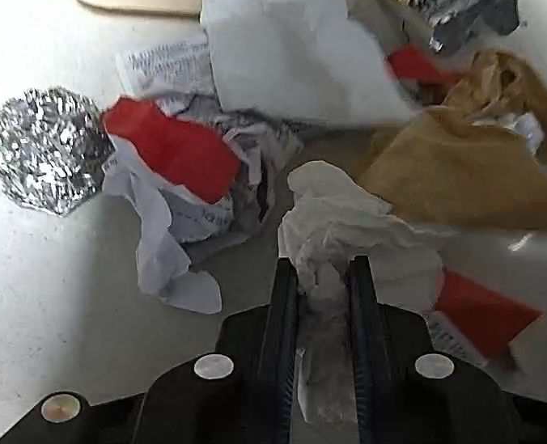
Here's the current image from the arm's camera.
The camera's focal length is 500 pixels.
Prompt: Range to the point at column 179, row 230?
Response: About 5.8 inches

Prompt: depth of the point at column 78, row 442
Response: About 2.5 inches

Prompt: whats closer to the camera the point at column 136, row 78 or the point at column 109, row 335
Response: The point at column 109, row 335

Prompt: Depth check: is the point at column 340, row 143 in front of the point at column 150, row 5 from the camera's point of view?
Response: Yes

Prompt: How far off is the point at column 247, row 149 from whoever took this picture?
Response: About 5.7 inches

